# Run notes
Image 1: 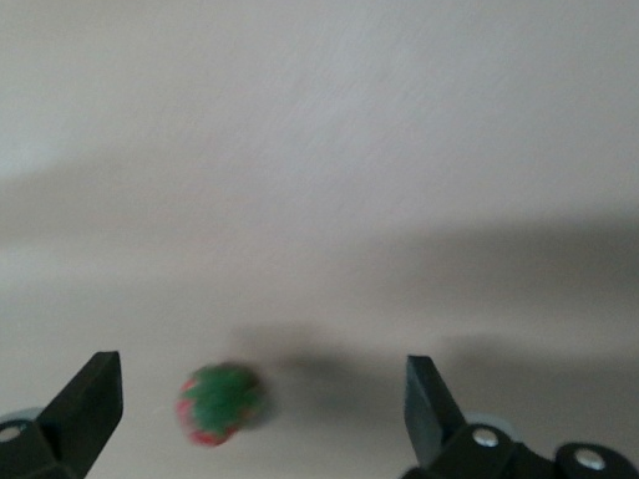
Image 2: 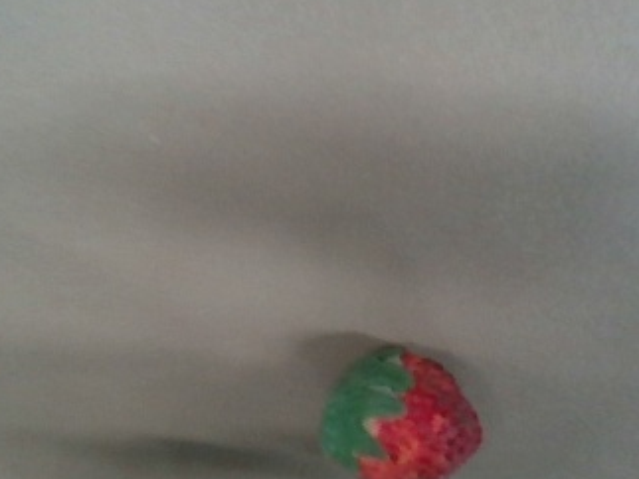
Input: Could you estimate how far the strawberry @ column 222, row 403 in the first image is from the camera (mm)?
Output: 202 mm
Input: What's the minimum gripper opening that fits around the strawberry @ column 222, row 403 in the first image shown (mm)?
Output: 38 mm
